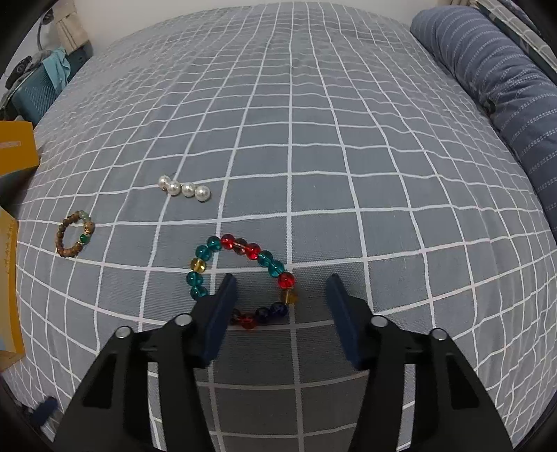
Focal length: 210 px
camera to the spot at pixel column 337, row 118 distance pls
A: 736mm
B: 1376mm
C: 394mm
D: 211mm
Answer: D
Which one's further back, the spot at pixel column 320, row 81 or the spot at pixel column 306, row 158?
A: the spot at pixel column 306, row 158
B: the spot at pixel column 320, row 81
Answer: B
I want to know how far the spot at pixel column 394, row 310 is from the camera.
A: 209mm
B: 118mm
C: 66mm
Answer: B
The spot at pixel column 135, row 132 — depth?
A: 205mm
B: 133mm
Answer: A
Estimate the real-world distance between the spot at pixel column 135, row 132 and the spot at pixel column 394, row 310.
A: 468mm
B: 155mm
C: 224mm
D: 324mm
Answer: D
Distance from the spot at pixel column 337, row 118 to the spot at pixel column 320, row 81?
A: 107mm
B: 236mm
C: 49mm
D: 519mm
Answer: A
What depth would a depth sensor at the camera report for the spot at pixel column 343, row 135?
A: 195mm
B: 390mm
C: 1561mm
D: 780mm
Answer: A
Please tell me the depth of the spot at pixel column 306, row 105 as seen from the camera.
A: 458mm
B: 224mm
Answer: B
